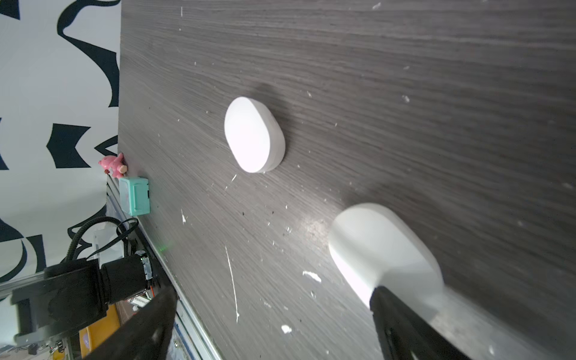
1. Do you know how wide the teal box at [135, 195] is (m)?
About 0.056 meters.
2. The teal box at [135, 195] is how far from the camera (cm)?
I'd say 34.8 centimeters.
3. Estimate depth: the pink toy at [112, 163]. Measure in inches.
Approximately 16.7 inches.
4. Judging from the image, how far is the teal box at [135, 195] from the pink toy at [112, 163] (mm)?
Roughly 140 millimeters.
